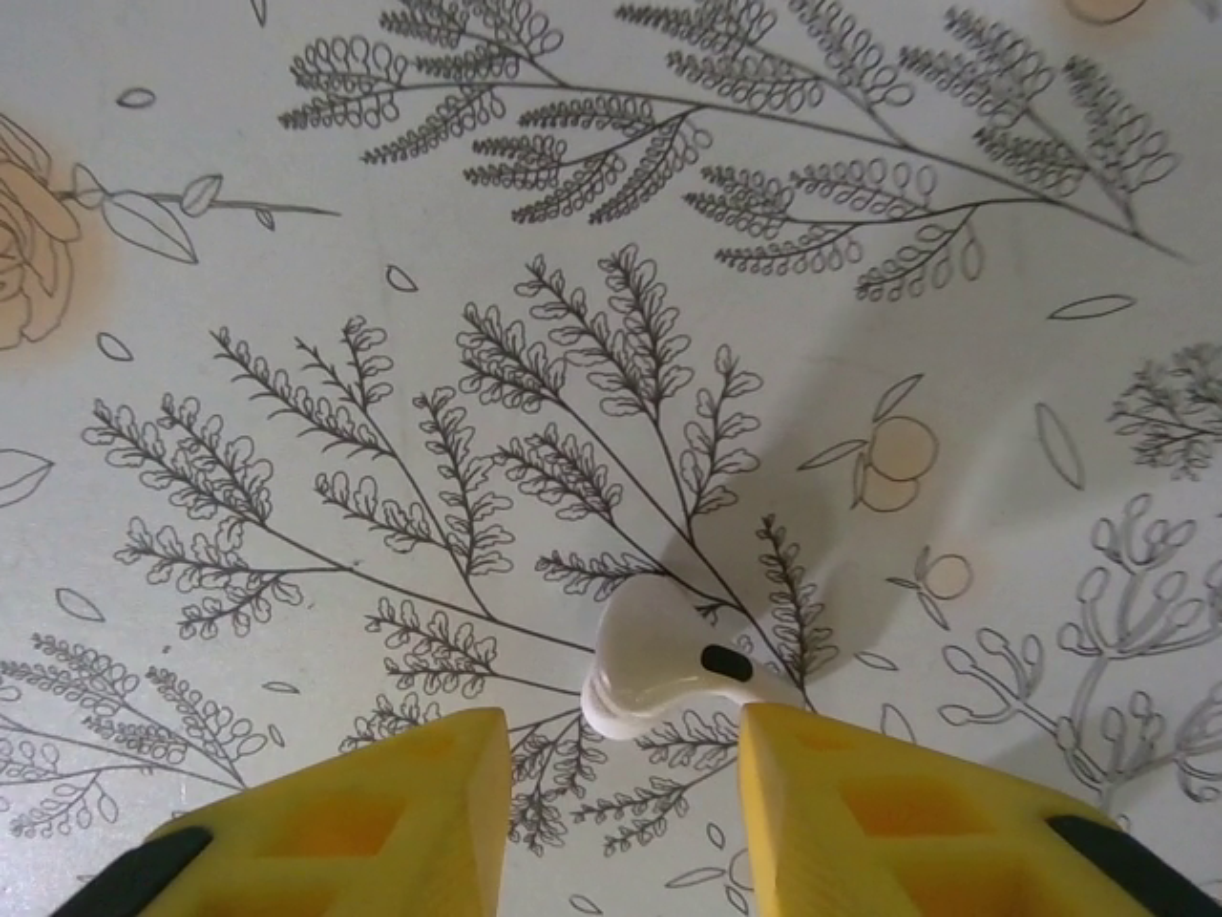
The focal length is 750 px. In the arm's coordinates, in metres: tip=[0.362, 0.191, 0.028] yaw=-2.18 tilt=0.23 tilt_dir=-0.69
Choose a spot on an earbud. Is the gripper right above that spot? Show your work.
Earbud: pixel (659, 658)
Where the gripper would land: (622, 692)
Gap right in the picture ≈ 0.005 m
Gap up in the picture ≈ 0.005 m
Picture right, in the arm's axes = (cos(yaw), sin(yaw)) = (cos(-2.18), sin(-2.18)) = (-0.572, -0.820)
Picture up, in the arm's axes = (-sin(yaw), cos(yaw)) = (0.820, -0.572)
Move = gap right × picture right + gap up × picture up = 0.005 × (-0.572, -0.820) + 0.005 × (0.820, -0.572) = (0.001, -0.007) m
Target = tip + move = (0.362, 0.191) + (0.001, -0.007) = (0.363, 0.184) m
Distance to move = √(0.001² + (-0.007)²) = 0.007 m
Lined up (within 0.02 m)? 0.007 < 0.02, so yes
